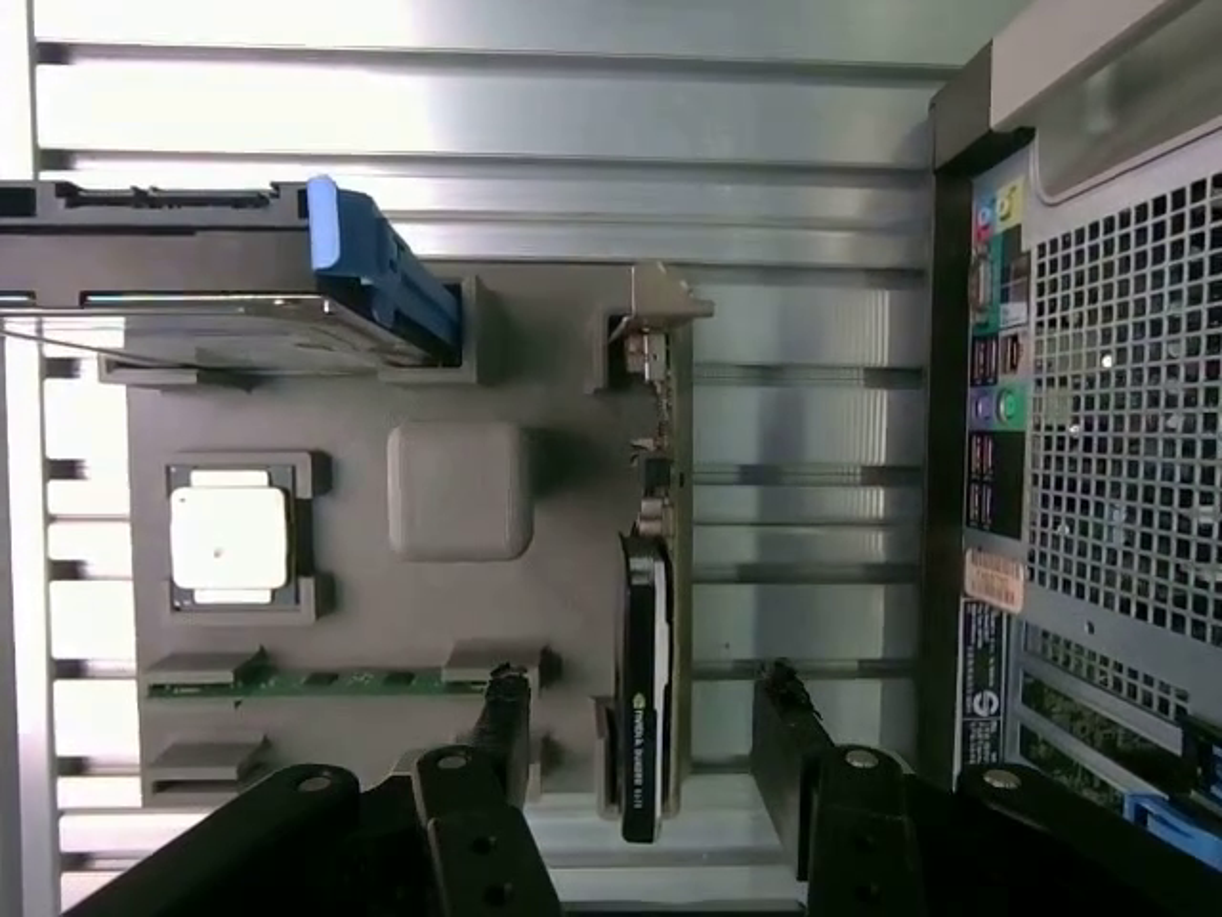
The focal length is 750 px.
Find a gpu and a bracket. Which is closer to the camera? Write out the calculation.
Gpu: pixel (648, 652), depth ≈ 22.2 cm
Bracket: pixel (663, 308), depth ≈ 17.3 cm
Compare the depths: 17.3 < 22.2
Closer to the camera: bracket
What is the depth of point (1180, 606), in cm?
18.5
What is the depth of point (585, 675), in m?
0.299
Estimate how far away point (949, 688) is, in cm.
29.4
